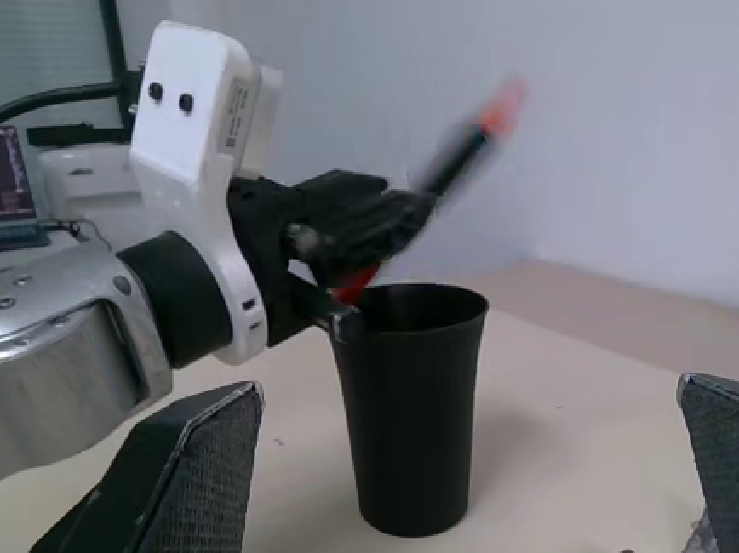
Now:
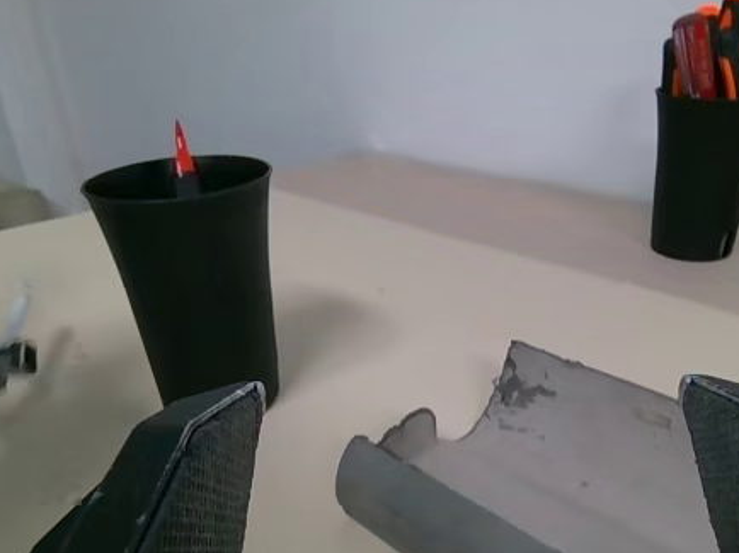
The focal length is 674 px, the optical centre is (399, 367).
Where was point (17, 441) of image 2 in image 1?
hidden
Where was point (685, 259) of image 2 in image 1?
out of view
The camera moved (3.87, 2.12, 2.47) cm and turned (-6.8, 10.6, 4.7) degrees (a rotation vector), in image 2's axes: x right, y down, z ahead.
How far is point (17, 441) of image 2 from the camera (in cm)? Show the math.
Match in image 1: hidden, so can't triangulate
Depth: about 34.1 cm
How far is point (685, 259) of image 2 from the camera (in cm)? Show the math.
Match in image 1: out of view, so can't triangulate
Depth: about 54.1 cm
